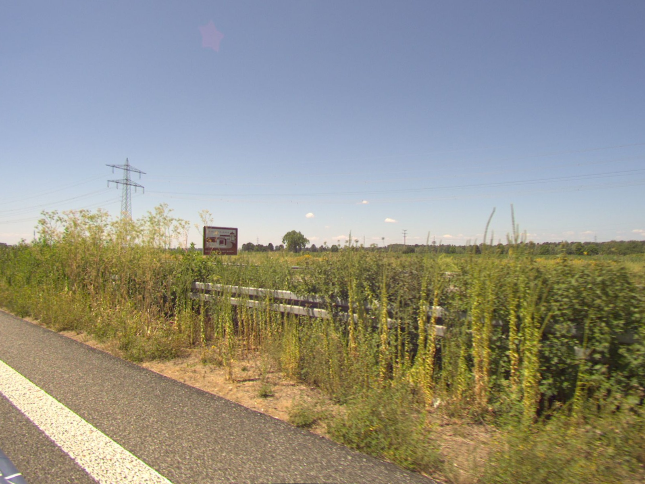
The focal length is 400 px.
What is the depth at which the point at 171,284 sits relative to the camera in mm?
7065

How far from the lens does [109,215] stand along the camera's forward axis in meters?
7.72

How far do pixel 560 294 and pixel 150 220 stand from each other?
6.59 metres

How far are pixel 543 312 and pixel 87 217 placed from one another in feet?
25.9

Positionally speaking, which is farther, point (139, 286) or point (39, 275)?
point (39, 275)

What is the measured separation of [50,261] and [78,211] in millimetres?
1850

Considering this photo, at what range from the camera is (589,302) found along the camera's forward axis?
3.41 meters

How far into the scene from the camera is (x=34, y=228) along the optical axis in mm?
9151

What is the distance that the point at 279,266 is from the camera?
243 inches

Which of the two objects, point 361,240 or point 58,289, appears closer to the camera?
point 361,240

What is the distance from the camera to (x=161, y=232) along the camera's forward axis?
22.8 feet

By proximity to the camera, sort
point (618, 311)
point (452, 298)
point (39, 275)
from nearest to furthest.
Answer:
point (618, 311)
point (452, 298)
point (39, 275)

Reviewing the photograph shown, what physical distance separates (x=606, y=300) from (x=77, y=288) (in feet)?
32.3

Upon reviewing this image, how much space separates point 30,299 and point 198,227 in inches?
205

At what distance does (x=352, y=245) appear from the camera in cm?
518

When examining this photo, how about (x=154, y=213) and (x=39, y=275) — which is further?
(x=39, y=275)

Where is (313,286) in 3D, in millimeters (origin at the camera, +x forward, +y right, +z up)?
(5384, -135, -572)

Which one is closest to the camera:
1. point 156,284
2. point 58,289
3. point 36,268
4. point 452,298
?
point 452,298

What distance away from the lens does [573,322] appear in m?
3.52

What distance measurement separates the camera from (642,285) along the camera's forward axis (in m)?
3.29

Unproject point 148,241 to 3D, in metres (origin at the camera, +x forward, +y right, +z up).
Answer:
(6.99, -3.10, 0.00)

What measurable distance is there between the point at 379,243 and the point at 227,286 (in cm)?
370

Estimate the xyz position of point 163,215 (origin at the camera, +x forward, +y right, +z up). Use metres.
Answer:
(6.80, -2.76, 0.44)
